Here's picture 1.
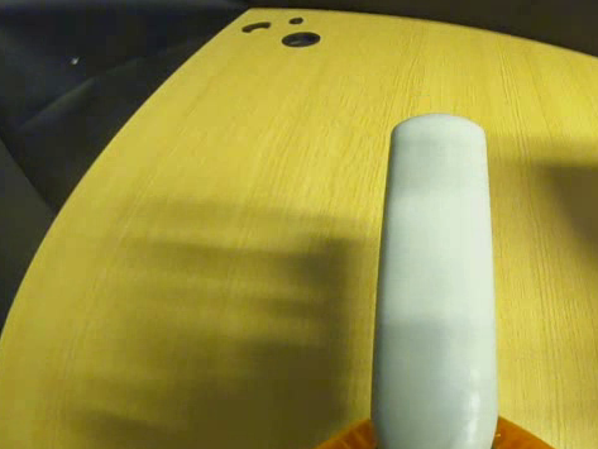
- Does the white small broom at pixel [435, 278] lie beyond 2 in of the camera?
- Yes.
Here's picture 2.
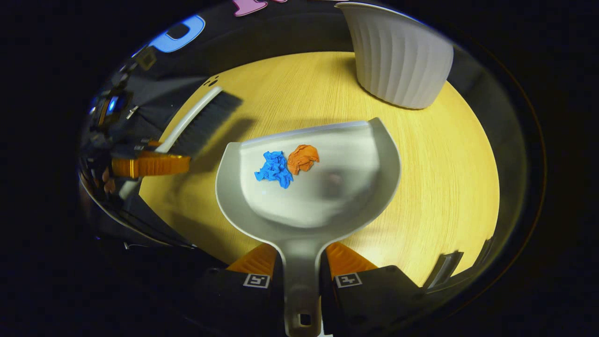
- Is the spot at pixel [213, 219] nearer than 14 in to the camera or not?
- Yes.
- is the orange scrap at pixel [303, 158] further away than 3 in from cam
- Yes.
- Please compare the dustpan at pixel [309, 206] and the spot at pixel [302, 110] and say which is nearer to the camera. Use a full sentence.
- Of the dustpan at pixel [309, 206] and the spot at pixel [302, 110], the camera is closer to the dustpan at pixel [309, 206].
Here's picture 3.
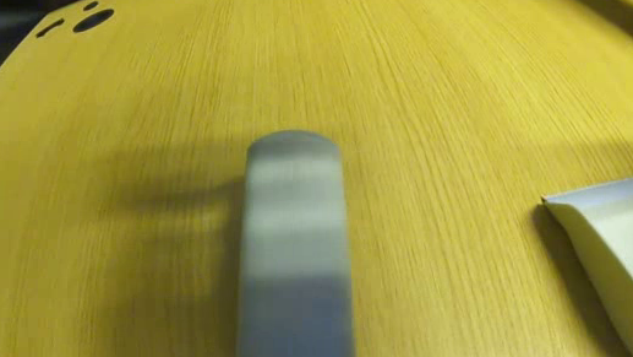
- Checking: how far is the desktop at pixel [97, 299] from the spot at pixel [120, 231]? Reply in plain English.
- Straight-line distance, the desktop at pixel [97, 299] to the spot at pixel [120, 231]: 1.8 in.
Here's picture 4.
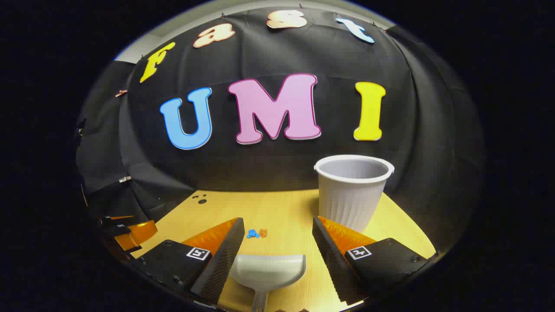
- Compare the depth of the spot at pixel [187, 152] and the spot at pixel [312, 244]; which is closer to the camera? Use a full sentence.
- From the camera's viewpoint, the closer of the spot at pixel [187, 152] and the spot at pixel [312, 244] is the spot at pixel [312, 244].
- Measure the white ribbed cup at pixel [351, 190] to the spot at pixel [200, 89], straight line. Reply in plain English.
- Straight-line distance, the white ribbed cup at pixel [351, 190] to the spot at pixel [200, 89]: 26.7 in.
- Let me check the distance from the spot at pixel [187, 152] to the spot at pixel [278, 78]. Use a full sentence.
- A straight line from the spot at pixel [187, 152] to the spot at pixel [278, 78] would be 22.3 in long.
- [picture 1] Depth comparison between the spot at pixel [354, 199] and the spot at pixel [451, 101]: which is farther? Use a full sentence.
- Between the spot at pixel [451, 101] and the spot at pixel [354, 199], the one that lies farther from the camera is the spot at pixel [451, 101].
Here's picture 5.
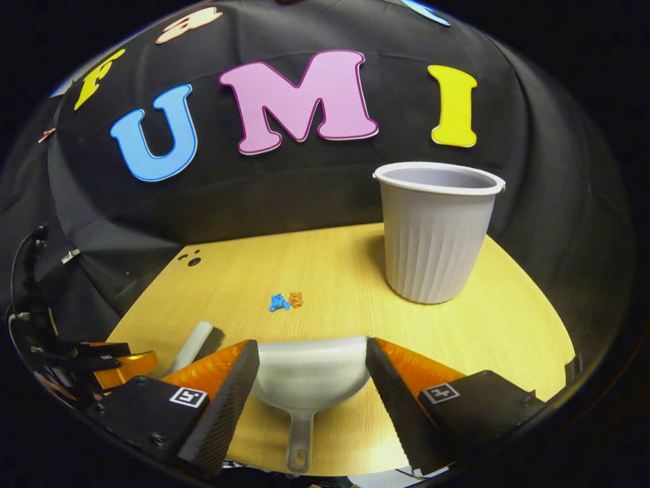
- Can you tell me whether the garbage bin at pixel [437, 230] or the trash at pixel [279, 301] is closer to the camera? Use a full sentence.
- Looking at the garbage bin at pixel [437, 230] and the trash at pixel [279, 301], the camera sits closer to the garbage bin.
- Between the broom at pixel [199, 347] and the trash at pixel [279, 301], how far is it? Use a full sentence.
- The distance from the trash at pixel [279, 301] to the broom at pixel [199, 347] is 7.9 in.
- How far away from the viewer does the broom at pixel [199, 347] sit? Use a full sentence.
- By my estimate, the broom at pixel [199, 347] is 11.8 in from the camera.
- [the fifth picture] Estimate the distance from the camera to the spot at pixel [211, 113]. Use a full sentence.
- The distance from the camera to the spot at pixel [211, 113] comes out to 15.4 in.
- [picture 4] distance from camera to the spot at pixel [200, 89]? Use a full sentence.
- The distance from the camera to the spot at pixel [200, 89] is 17.9 in.
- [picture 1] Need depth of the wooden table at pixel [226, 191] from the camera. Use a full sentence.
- The wooden table at pixel [226, 191] has a depth from the camera of 13.4 in.
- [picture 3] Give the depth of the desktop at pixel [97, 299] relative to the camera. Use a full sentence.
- The camera sees the desktop at pixel [97, 299] at a depth of 6.9 in.
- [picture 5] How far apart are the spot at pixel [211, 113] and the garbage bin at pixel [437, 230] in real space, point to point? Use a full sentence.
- The straight-line distance between the spot at pixel [211, 113] and the garbage bin at pixel [437, 230] is 22.4 in.
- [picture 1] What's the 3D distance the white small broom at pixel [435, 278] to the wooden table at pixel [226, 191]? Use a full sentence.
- The real-world distance between the white small broom at pixel [435, 278] and the wooden table at pixel [226, 191] is approximately 10.1 in.
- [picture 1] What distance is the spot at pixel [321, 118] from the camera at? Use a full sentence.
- Relative to the camera, the spot at pixel [321, 118] sits at a depth of 15.5 in.
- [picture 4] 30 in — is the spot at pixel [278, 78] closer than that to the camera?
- Yes.
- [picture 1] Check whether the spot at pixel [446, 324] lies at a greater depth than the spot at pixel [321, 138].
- No.
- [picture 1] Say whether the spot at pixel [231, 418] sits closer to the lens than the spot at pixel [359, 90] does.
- Yes.
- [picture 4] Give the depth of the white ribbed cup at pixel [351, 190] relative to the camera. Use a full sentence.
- The distance from the camera to the white ribbed cup at pixel [351, 190] comes out to 10.9 in.
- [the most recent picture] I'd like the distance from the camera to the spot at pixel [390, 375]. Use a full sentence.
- Measured from the camera, the spot at pixel [390, 375] is 3.6 in away.
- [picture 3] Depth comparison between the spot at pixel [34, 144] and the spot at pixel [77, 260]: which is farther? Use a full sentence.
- As for the spot at pixel [34, 144] and the spot at pixel [77, 260], the farther away is the spot at pixel [34, 144].
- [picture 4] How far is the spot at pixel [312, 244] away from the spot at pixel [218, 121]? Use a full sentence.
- A straight line from the spot at pixel [312, 244] to the spot at pixel [218, 121] would be 24.8 in long.
